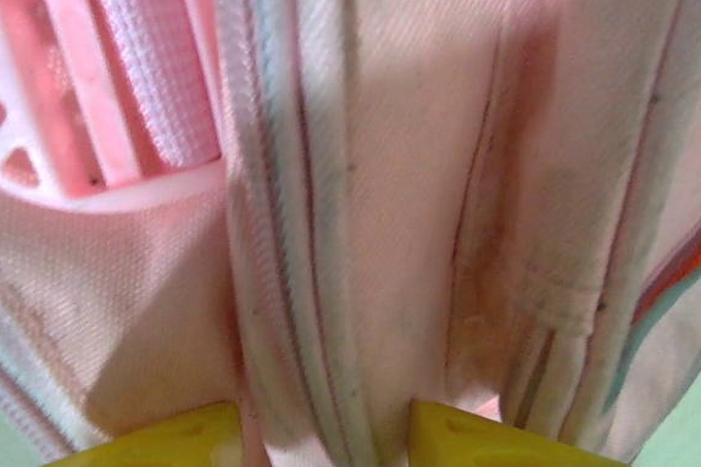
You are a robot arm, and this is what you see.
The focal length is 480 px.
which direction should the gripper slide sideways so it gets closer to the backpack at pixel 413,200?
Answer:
right
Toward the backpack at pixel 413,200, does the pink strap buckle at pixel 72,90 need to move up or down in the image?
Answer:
down
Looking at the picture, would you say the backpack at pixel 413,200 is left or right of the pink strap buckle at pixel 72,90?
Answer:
right
